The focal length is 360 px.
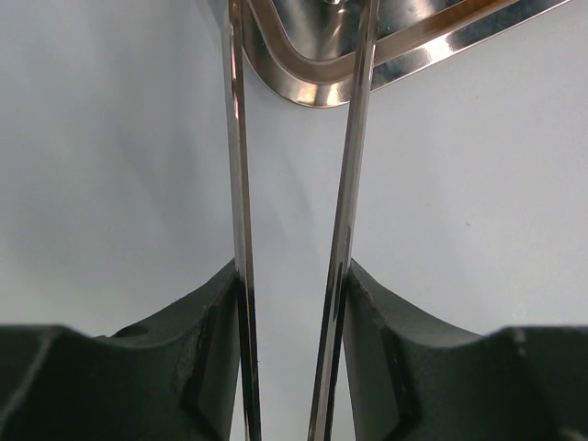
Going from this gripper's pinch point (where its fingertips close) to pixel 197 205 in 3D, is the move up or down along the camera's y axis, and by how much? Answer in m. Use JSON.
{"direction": "up", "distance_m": 0.027}

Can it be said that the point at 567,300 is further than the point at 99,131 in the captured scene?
Yes

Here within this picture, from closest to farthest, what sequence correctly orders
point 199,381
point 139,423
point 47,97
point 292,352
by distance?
point 139,423 < point 199,381 < point 47,97 < point 292,352

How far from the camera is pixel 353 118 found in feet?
0.577

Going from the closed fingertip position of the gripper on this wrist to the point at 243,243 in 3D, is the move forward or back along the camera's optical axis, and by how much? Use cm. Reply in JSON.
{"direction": "forward", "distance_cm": 4.1}

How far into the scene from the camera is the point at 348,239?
0.195 m

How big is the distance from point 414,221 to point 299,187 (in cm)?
6.6

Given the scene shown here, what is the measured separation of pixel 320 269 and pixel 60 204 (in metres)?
0.138

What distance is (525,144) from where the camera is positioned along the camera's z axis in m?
0.187

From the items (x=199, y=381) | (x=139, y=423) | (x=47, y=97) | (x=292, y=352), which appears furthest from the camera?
(x=292, y=352)

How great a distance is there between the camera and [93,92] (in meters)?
0.164

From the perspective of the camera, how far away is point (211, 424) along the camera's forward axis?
0.088m

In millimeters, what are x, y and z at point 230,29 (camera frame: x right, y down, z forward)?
(-30, -86, 158)

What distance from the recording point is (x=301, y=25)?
0.162m

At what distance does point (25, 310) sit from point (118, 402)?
0.633 feet

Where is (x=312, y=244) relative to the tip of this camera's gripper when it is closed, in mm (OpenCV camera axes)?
(10, -6, 46)

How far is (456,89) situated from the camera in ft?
0.577

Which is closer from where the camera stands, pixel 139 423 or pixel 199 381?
pixel 139 423

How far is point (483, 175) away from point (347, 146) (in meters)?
0.076

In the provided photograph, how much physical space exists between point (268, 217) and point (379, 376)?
0.122 meters

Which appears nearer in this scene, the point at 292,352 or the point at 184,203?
the point at 184,203

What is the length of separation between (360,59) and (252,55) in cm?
5.0

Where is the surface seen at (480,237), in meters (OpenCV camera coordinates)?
(0.104, 0.008, 0.202)

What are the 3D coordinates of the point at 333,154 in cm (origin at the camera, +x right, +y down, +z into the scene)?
(1.8, -3.5, 18.1)

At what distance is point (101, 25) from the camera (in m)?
0.156

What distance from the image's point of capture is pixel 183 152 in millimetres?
176

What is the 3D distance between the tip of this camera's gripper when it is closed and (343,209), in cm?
5.5
